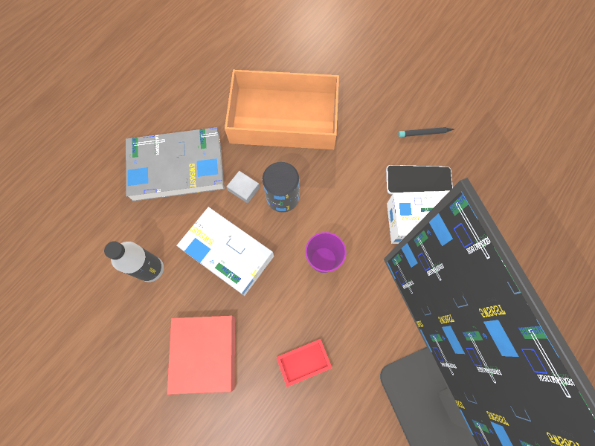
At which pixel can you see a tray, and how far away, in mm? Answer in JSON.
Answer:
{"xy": [303, 363], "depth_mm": 774}

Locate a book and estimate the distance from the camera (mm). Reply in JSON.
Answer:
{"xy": [173, 164], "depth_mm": 875}

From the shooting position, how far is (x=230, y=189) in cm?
86.5

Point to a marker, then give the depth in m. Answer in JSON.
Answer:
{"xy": [424, 131], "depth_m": 0.917}

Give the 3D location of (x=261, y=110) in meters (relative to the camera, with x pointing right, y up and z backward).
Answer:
(-0.088, 0.275, -0.949)

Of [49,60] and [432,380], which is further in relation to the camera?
[49,60]

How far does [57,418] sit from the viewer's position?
750mm

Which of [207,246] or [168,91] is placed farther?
[168,91]

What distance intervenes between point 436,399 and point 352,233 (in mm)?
366

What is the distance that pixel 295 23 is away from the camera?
1.031m

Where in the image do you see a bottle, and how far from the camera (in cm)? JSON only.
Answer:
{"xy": [134, 260], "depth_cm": 70.4}

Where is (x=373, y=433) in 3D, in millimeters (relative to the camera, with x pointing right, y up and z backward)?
(145, -400, -739)

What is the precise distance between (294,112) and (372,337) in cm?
54.7

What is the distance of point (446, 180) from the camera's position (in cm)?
88.5

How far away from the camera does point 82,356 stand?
2.569ft

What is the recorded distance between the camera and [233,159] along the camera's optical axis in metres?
0.913

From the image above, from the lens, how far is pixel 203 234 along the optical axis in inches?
31.93

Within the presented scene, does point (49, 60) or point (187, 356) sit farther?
point (49, 60)

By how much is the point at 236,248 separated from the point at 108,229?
304 mm

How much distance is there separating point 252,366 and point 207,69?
2.373 feet

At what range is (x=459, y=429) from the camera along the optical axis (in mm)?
731
